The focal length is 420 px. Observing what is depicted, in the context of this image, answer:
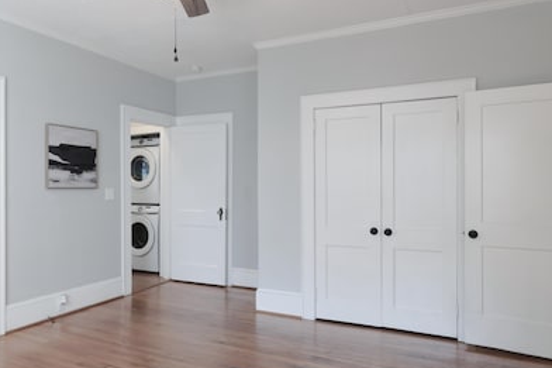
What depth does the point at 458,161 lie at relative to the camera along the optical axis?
3645 mm

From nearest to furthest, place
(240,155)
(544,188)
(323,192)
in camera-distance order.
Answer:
(544,188), (323,192), (240,155)

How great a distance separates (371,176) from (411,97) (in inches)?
30.0

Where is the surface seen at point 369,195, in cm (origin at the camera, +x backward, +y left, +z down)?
(-392, -83, 10)

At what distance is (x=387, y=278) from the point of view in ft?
12.7

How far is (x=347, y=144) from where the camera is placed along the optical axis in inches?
157

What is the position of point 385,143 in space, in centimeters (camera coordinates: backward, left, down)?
(-386, -95, -36)

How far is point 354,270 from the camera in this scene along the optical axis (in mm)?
3986

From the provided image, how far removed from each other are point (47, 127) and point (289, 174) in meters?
2.38

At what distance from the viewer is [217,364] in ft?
9.90

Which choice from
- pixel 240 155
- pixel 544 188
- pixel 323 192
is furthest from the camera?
pixel 240 155

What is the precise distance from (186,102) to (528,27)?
12.7 ft

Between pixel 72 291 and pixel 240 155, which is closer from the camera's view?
pixel 72 291

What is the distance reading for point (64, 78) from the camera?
13.2 ft

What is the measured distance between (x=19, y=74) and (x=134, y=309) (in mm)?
2523

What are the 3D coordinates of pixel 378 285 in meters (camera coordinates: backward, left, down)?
(-3.91, -0.90, 0.91)

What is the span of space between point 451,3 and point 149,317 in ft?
12.6

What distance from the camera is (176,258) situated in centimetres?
563

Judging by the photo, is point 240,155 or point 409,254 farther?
point 240,155

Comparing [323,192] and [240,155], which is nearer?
[323,192]

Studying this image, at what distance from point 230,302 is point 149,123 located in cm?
240

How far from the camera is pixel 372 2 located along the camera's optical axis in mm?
3446

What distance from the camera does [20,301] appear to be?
142 inches
